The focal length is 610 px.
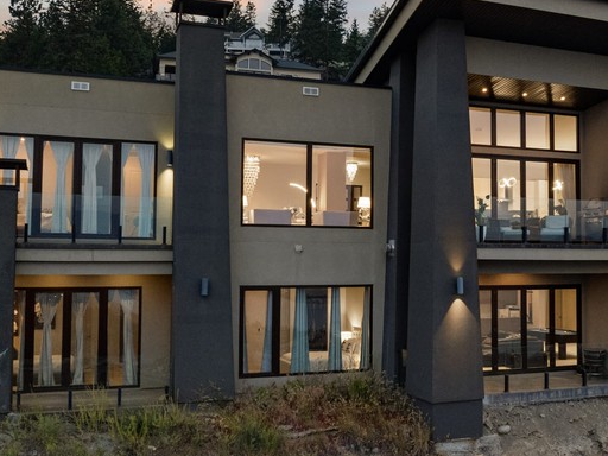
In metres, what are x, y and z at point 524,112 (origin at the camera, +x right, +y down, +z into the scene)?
(5.14, -2.71, 13.53)

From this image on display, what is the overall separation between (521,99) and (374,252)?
493 centimetres

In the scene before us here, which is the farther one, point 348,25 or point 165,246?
point 348,25

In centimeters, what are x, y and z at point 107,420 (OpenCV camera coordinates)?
(-308, 309, 1052)

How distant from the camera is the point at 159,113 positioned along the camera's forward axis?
12974mm

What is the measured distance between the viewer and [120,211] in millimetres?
12176

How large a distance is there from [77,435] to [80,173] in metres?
5.02

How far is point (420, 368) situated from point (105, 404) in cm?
554

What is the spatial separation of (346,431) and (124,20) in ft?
146

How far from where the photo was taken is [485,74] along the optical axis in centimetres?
1175

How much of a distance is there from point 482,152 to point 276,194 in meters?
4.71

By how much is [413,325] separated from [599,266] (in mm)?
4400

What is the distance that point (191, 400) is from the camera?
37.2 feet

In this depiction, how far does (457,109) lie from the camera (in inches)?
434

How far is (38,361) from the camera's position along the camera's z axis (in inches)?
489

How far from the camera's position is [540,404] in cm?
1170

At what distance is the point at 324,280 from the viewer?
41.6 ft

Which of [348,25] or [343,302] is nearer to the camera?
[343,302]

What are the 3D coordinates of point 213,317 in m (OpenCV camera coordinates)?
(-1.59, 1.62, 11.54)

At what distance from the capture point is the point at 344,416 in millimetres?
10896
